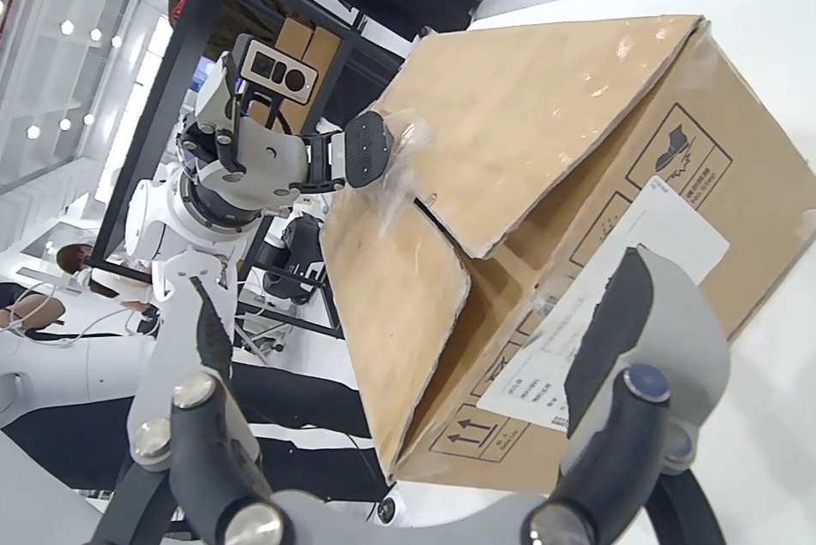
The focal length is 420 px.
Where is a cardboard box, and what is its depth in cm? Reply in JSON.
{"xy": [572, 133], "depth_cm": 17.0}
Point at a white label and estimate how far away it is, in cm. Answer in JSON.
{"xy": [660, 221], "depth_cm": 18.2}
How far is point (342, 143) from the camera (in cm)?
31.7
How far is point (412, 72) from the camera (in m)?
0.39
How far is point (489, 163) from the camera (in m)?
0.20
